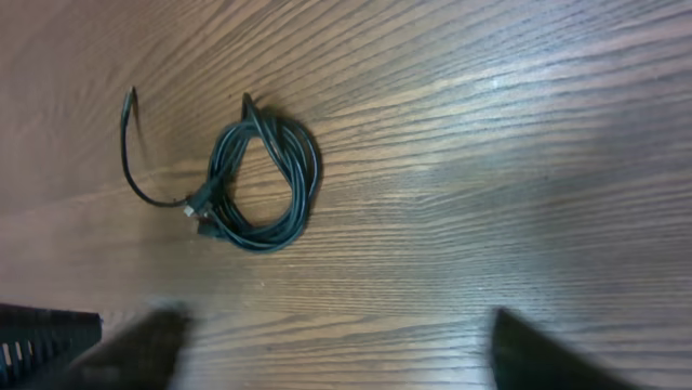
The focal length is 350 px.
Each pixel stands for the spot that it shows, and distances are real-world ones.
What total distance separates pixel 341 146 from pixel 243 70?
0.113 m

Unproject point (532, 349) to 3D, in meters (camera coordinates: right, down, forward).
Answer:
(0.038, 0.031, 0.069)

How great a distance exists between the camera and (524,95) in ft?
0.671

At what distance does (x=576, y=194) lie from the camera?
20.1 centimetres

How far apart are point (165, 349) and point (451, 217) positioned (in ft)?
0.645

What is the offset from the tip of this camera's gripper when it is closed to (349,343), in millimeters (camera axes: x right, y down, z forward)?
(6, 94, 204)

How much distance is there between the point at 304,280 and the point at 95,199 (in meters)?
0.325

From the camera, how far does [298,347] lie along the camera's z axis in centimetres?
32.8

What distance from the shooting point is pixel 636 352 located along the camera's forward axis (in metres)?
0.201

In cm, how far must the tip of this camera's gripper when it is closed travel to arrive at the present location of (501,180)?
16.5

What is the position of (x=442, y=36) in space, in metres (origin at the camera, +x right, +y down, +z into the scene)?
(0.063, -0.099, 0.220)

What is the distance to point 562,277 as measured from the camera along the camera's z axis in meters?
0.213

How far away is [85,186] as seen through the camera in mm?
455

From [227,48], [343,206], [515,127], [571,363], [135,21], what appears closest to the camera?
[571,363]

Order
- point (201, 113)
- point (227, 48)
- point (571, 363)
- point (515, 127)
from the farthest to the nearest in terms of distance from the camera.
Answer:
point (201, 113)
point (227, 48)
point (515, 127)
point (571, 363)

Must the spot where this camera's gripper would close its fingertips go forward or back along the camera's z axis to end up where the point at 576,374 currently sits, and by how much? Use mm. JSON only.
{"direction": "back", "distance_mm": 35}

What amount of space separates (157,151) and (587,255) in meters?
0.390

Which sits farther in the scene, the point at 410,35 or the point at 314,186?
the point at 314,186

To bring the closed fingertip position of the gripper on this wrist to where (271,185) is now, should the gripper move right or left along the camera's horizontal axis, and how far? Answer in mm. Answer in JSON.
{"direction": "left", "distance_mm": 62}

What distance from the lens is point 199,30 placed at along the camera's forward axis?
0.315 m

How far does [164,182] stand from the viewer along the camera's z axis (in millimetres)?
377

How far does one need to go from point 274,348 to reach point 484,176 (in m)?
0.258

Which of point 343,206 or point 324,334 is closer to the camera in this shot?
point 343,206

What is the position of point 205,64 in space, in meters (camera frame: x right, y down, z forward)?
(-0.125, -0.117, 0.318)

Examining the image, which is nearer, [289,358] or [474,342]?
[474,342]

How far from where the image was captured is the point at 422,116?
0.235m

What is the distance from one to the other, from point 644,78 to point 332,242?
0.723ft
